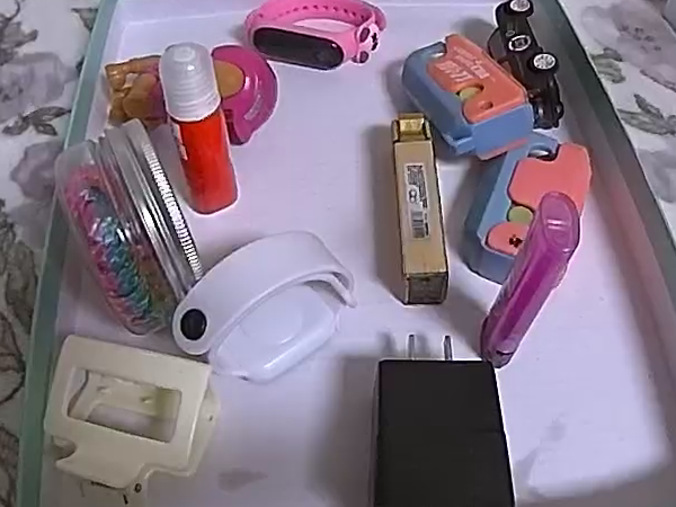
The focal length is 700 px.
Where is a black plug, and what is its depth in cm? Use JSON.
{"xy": [439, 427], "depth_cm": 20.3}
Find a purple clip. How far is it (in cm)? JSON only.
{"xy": [552, 239], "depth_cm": 17.5}
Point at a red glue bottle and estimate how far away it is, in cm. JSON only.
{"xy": [188, 76], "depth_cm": 22.1}
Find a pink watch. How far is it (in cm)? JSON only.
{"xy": [352, 25], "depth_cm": 34.4}
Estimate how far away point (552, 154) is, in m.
0.27
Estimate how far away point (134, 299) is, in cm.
21.6
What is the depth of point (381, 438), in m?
0.20
